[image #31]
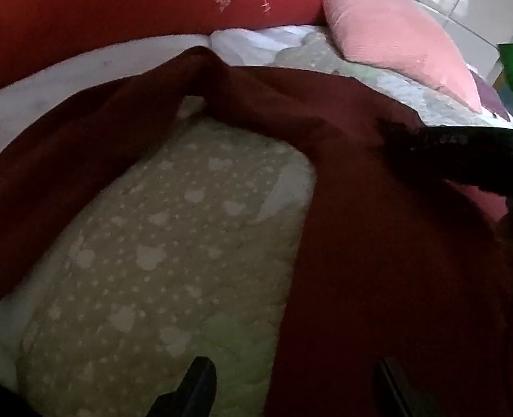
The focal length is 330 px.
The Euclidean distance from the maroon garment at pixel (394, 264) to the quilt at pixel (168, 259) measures 5.3 inches.
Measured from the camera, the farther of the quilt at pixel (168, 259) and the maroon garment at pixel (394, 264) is the maroon garment.
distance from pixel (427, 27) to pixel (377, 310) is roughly 27.4 inches
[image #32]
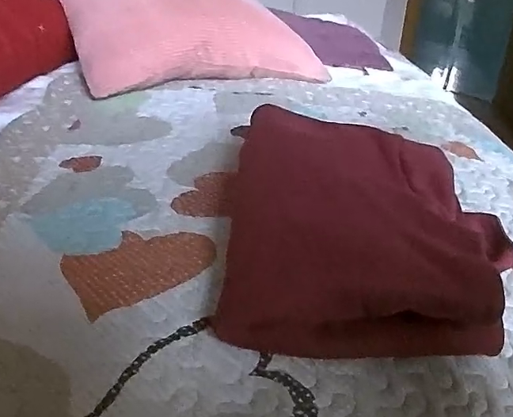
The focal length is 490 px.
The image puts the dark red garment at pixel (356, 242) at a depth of 10.8 inches.
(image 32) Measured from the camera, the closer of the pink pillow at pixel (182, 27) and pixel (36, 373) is pixel (36, 373).
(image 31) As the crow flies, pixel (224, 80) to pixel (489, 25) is 88.4 inches.
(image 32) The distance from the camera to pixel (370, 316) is 10.3 inches.
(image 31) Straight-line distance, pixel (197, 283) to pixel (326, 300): 2.7 inches.
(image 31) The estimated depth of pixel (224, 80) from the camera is 9.6 inches.
